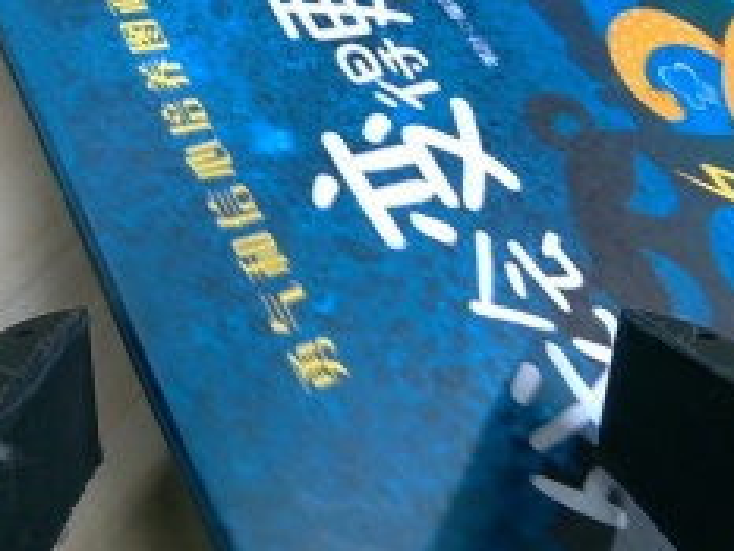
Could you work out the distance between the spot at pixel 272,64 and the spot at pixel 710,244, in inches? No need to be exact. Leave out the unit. 4
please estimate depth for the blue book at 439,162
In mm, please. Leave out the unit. 133
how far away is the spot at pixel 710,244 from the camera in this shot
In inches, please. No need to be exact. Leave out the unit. 6
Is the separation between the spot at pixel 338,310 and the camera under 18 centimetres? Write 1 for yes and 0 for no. 1
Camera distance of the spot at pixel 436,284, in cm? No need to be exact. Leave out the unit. 11
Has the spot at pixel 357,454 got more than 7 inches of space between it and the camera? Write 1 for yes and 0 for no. 0
